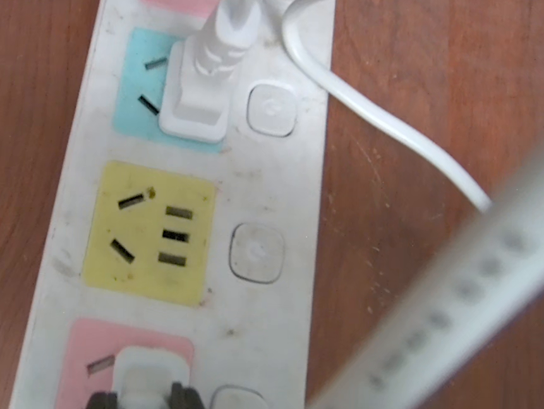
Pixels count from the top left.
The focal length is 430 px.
From the lens, the power strip at 283,195 is about 5 inches away.
From the look of it, the surface at 401,191 is 7 inches from the camera.
The estimated depth of the surface at 201,263 from the camera is 5 inches.
